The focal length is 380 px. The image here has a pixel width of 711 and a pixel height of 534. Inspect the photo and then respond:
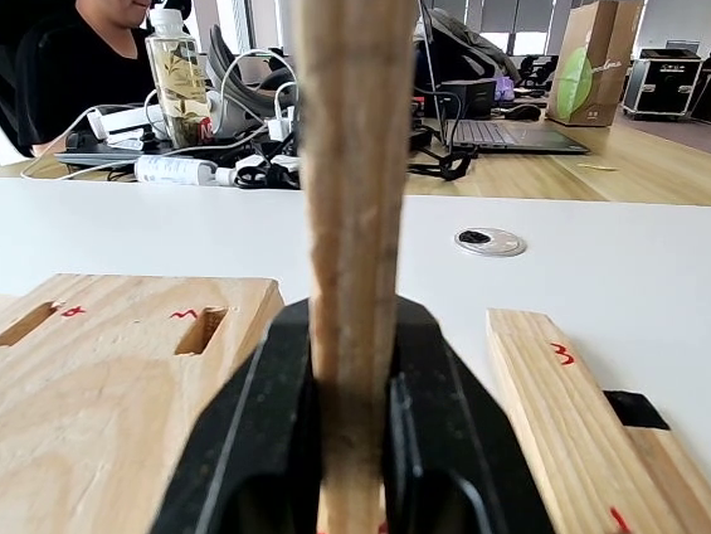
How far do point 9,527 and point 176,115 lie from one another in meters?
0.58

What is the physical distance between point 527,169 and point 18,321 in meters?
0.63

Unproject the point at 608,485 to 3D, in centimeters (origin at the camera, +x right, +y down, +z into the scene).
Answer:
(7.8, 6.8, 11.7)

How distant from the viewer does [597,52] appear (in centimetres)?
92.4

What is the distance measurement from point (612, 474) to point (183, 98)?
63.6 cm

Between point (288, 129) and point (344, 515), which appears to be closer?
point (344, 515)

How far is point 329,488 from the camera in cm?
7.4

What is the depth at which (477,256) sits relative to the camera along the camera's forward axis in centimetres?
31.0

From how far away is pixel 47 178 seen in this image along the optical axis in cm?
55.5

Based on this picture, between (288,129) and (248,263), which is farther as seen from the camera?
(288,129)

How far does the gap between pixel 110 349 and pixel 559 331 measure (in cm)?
21.0

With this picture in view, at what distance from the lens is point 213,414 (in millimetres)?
62

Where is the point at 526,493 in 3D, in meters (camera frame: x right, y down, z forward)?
(0.023, 0.031, 0.051)

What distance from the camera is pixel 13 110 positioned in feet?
3.23

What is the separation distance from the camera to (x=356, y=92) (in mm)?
48

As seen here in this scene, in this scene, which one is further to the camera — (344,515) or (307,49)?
(344,515)

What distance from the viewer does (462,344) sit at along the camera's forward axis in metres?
0.21
